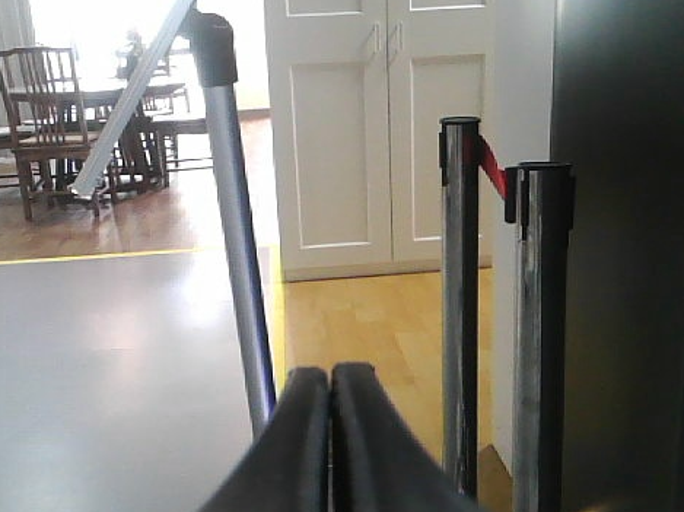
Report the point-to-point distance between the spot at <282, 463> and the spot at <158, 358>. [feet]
about 7.5 ft
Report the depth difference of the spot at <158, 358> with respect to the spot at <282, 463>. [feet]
about 7.2 ft
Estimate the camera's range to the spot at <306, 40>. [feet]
about 7.9 ft
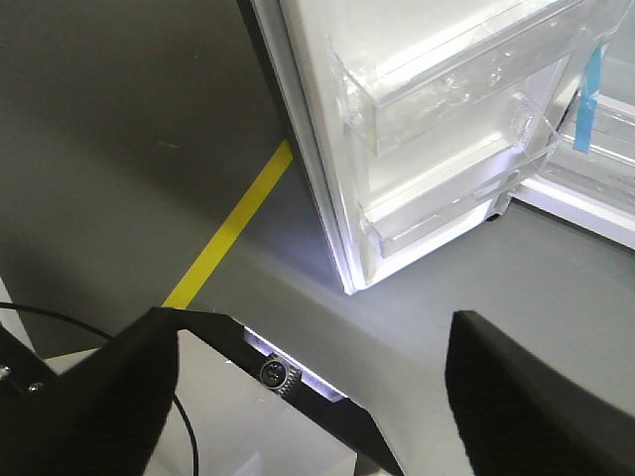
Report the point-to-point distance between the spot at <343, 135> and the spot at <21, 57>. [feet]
about 5.4 ft
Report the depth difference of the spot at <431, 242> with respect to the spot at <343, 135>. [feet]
about 1.8 ft
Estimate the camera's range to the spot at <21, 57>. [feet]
about 5.4 ft
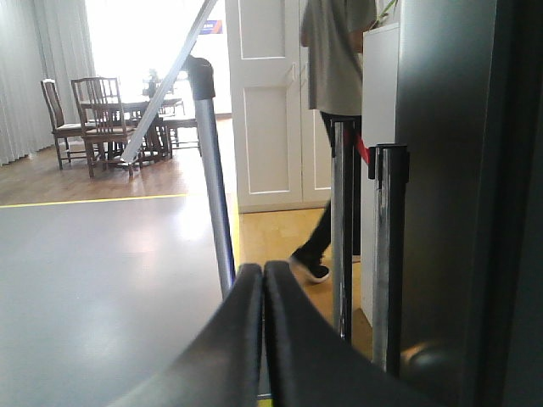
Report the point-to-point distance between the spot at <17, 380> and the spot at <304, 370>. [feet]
about 5.7 ft
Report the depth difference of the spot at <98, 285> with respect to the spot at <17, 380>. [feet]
about 2.1 ft
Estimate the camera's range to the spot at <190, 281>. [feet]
about 6.8 ft
